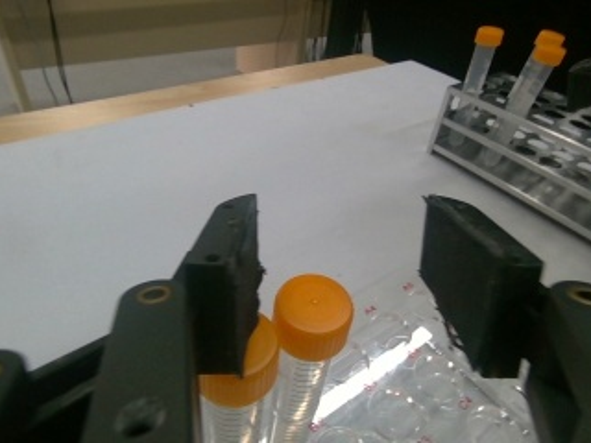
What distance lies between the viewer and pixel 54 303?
23.9 cm

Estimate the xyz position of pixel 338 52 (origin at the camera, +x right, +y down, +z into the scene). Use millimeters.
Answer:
(173, -670, 1583)

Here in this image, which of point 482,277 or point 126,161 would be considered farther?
point 126,161

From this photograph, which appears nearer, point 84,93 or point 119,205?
point 119,205

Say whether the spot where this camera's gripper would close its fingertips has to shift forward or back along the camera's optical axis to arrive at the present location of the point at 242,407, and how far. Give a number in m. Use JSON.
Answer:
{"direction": "back", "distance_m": 0.025}

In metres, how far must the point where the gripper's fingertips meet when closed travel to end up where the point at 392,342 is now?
0.153

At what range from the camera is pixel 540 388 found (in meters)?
0.070

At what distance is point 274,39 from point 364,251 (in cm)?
170.1

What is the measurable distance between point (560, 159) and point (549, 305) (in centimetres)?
34.2

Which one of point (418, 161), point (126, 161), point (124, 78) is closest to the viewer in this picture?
point (126, 161)

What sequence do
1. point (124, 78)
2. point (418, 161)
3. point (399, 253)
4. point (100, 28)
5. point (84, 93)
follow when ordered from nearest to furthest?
point (399, 253), point (418, 161), point (100, 28), point (84, 93), point (124, 78)

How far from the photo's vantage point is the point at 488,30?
0.341 meters

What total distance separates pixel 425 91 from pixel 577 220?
0.302 m

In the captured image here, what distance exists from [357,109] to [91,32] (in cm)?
128.3

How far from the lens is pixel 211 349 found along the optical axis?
7.6 centimetres

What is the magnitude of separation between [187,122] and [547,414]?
416 millimetres

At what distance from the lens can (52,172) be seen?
337 millimetres

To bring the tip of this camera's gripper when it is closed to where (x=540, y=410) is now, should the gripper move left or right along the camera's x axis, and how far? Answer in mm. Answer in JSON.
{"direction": "right", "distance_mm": 31}

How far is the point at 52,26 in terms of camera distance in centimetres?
128.5

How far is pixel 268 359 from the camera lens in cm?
7.8

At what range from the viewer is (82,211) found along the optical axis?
11.94 inches

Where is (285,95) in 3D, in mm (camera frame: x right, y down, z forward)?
(-13, -160, 508)

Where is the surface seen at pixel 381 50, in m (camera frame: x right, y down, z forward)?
(0.333, -0.662, 1.543)

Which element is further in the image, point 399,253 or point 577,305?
point 399,253

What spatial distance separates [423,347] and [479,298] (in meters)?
0.174

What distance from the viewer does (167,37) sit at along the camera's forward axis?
1.528 metres

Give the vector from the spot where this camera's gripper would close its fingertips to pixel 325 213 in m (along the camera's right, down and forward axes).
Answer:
(0.014, -0.009, 0.218)
